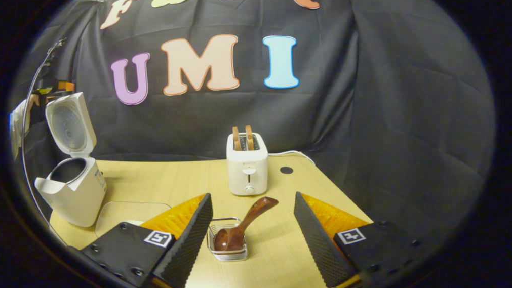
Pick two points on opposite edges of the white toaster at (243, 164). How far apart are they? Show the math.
Actual size ≈ 11.9 cm
Edge pixels: (227, 164), (267, 164)
Size in the image = 267 − 227 = 40 px
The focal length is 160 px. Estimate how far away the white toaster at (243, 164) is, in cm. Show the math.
Distance = focal length × actual size / size in the image = 160 × 11.9 / 40 = 47.6 cm
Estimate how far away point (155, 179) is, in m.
0.556
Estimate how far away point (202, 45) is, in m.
0.673
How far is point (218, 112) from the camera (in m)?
0.804
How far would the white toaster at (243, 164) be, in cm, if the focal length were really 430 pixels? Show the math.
Distance = focal length × actual size / size in the image = 430 × 11.9 / 40 = 127.9 cm
